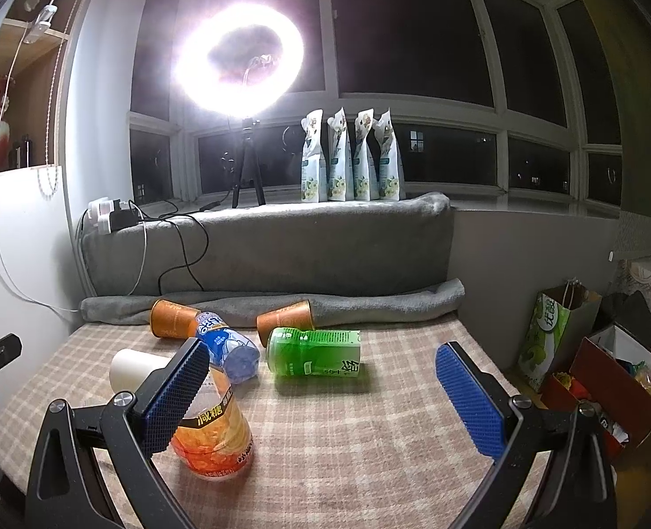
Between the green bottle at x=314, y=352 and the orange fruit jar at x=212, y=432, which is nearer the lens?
The orange fruit jar is nearer.
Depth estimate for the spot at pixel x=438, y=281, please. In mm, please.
About 509 mm from the camera.
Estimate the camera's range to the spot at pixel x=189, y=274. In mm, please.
About 496 mm.
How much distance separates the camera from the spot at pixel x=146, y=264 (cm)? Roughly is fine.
About 49 cm.
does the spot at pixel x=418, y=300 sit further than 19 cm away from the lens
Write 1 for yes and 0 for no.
1
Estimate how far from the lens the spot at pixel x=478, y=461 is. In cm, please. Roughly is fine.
The spot at pixel x=478, y=461 sits about 19 cm away.
